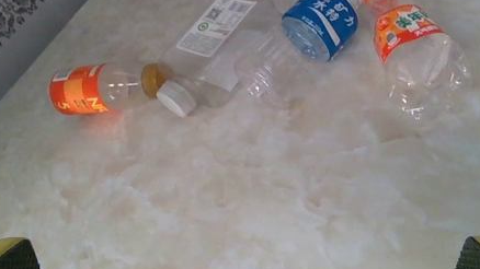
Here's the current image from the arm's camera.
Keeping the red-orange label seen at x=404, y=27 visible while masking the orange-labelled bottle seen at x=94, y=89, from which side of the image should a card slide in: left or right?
left

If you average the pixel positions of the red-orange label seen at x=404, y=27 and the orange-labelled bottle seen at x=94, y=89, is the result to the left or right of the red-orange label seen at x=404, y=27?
left

